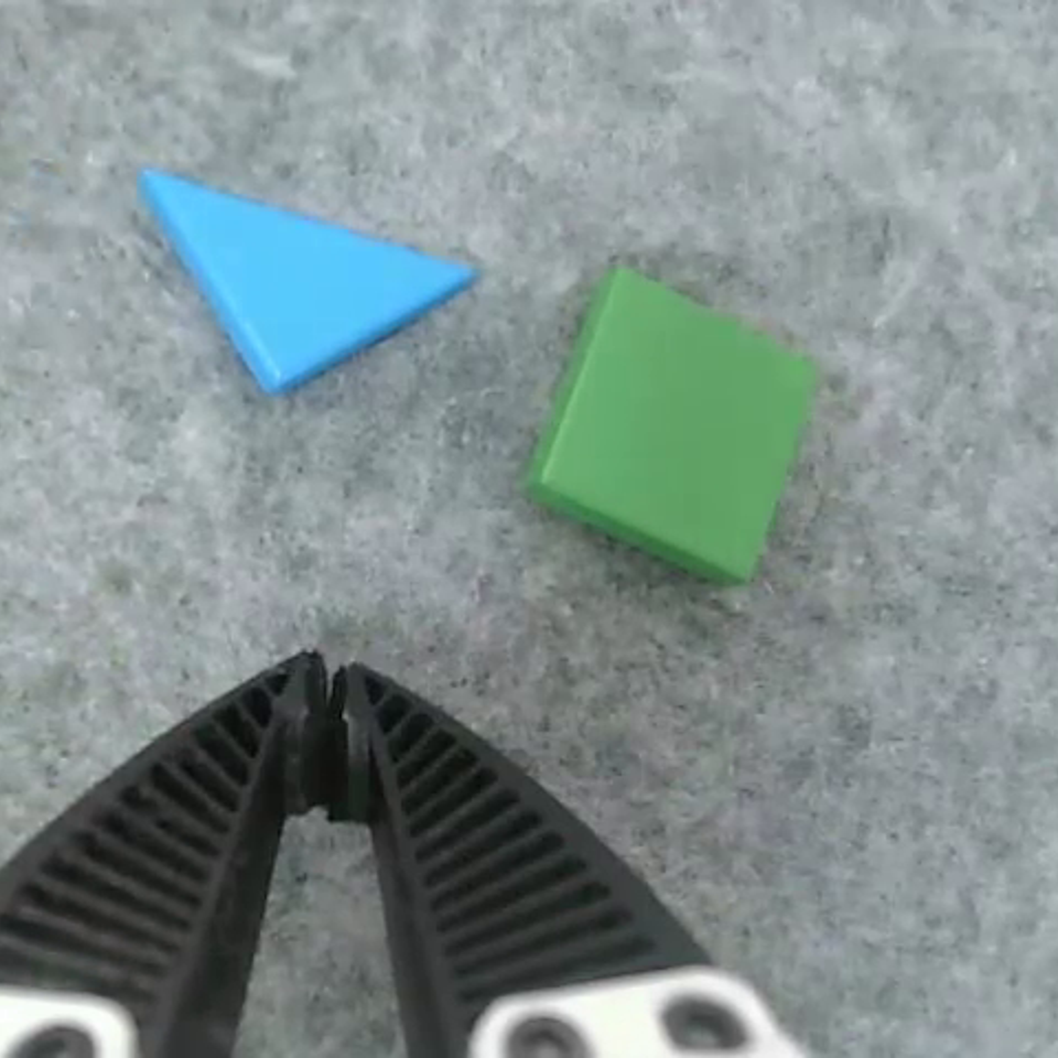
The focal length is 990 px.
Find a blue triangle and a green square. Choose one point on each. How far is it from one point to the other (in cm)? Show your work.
Blue triangle: at (303, 292), depth ≈ 13.6 cm
Green square: at (671, 441), depth ≈ 14.2 cm
Offset across the image ≈ 5.6 cm
Depth offset = 14.2 − 13.6 = 0.6 cm
Total distance = √(offset across the image² + depth offset²) = √(5.6² + 0.6²) = 5.6 cm
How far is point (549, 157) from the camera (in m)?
0.155
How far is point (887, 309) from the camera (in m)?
0.163
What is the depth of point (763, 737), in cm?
15.0
